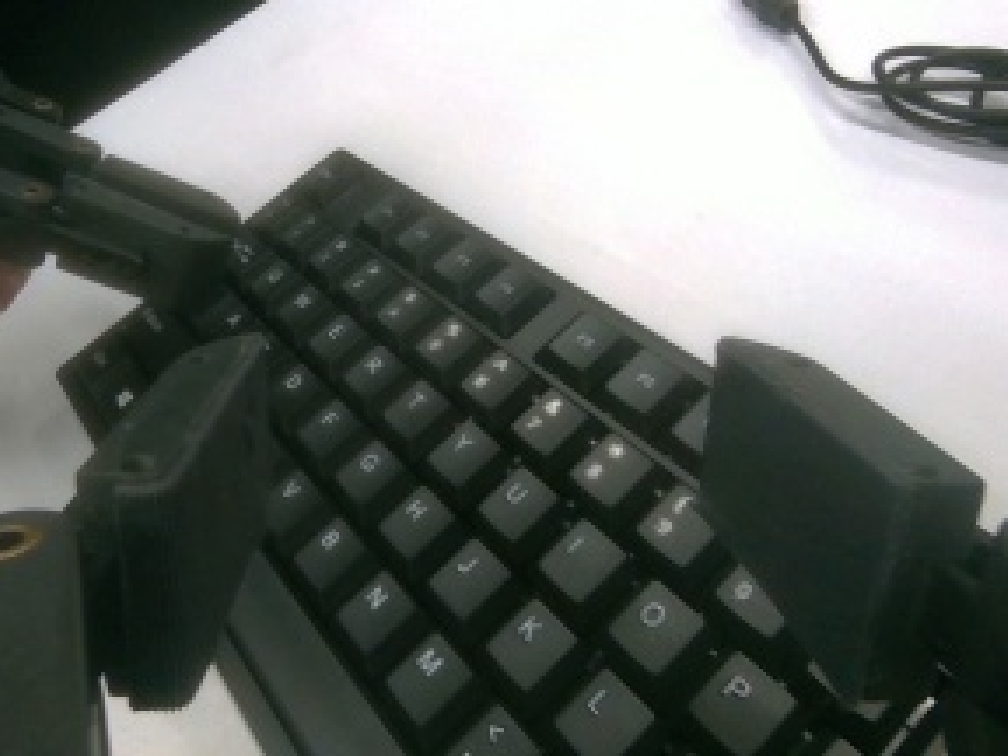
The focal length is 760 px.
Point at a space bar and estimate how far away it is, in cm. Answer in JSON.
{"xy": [330, 722], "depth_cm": 15.3}
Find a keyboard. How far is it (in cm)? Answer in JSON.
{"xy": [498, 607], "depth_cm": 15.4}
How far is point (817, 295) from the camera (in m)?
0.204
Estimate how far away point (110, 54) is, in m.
0.466
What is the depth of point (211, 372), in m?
0.089
